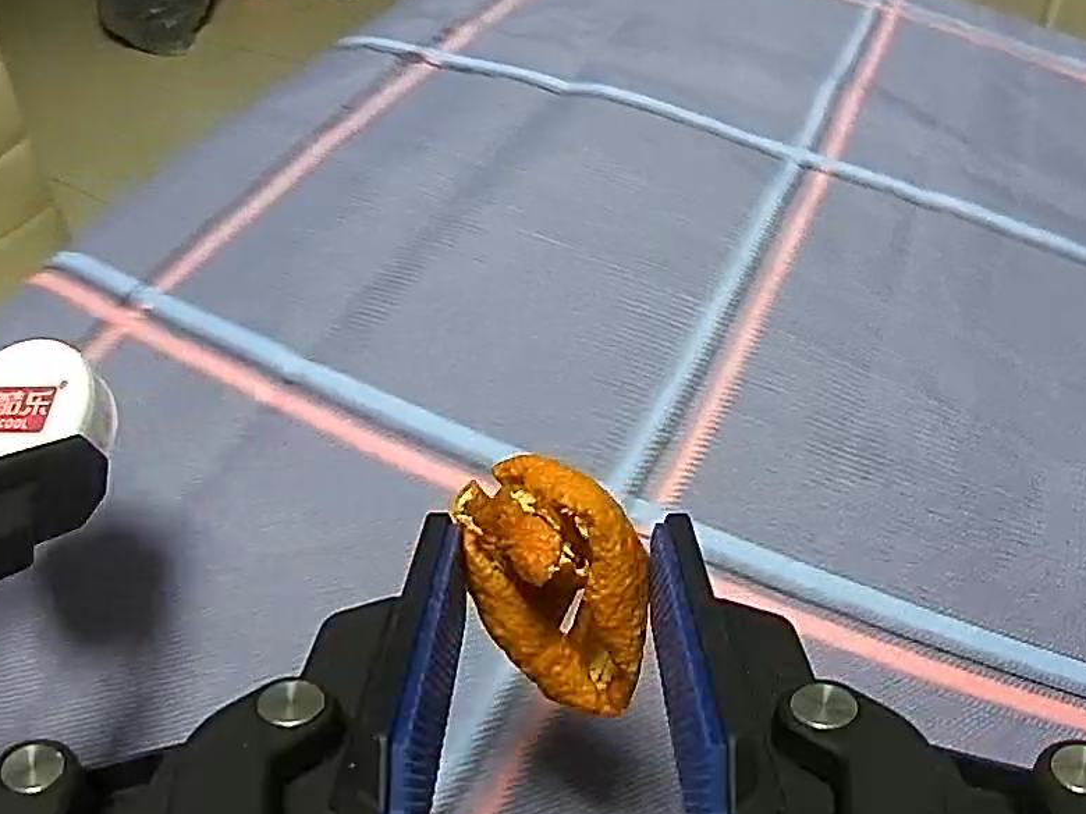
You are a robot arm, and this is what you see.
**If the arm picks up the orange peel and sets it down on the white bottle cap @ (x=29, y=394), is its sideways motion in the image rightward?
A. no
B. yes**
A. no

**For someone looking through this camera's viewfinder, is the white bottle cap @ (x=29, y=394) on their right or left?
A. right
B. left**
B. left

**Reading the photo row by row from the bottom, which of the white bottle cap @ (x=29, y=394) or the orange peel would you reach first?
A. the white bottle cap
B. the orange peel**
B. the orange peel

